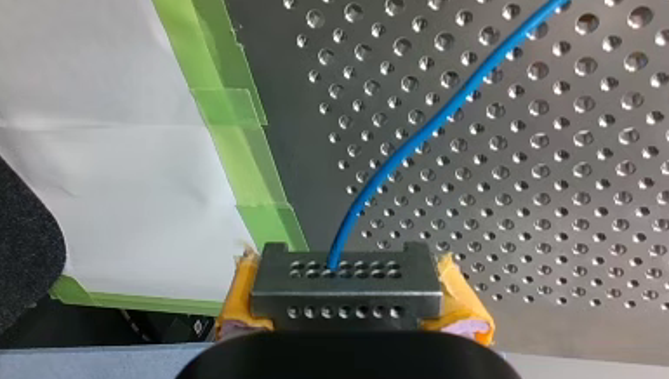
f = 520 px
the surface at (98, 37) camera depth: 315 mm
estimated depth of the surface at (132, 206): 421 mm
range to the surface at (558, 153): 278 mm
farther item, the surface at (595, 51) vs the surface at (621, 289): the surface at (621, 289)
